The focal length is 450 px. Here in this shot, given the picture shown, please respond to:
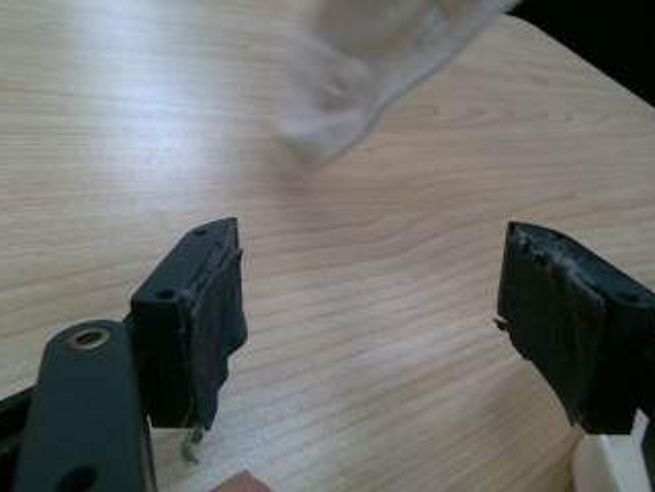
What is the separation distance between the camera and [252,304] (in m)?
0.14

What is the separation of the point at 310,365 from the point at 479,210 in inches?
5.44

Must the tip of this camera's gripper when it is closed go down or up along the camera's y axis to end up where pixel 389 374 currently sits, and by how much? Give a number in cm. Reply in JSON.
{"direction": "down", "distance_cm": 3.3}

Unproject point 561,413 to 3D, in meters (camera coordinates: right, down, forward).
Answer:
(0.082, 0.058, 0.154)

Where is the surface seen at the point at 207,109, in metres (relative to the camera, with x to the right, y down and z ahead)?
(-0.057, -0.065, 0.211)

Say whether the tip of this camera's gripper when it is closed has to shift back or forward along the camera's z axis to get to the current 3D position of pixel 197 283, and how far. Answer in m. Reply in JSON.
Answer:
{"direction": "back", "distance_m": 0.040}

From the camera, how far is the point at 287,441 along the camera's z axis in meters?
0.12

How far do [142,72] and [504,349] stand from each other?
204mm

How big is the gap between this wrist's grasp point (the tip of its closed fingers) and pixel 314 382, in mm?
40

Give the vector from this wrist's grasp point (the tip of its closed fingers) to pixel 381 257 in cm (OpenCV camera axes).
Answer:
(1.2, -0.3, 6.6)

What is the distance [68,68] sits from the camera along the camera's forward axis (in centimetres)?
19.7

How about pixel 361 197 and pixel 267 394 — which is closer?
pixel 267 394

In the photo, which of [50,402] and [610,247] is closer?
[50,402]

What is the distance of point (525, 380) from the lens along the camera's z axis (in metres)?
0.16

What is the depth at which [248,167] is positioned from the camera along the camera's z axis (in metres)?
0.19

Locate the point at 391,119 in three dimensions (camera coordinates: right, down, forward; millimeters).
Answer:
(39, -76, 269)

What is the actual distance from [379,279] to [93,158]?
11.6 centimetres

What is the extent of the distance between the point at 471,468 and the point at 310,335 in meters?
0.06

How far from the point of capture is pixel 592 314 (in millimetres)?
70

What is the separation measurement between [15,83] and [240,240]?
0.12m

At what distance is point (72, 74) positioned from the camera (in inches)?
7.67

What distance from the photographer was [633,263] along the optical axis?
9.66 inches

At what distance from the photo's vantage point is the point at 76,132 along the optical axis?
171 millimetres

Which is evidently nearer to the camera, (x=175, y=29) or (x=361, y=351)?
(x=361, y=351)

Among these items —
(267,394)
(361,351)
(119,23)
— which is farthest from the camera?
(119,23)

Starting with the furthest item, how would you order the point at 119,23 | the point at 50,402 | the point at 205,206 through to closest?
the point at 119,23
the point at 205,206
the point at 50,402
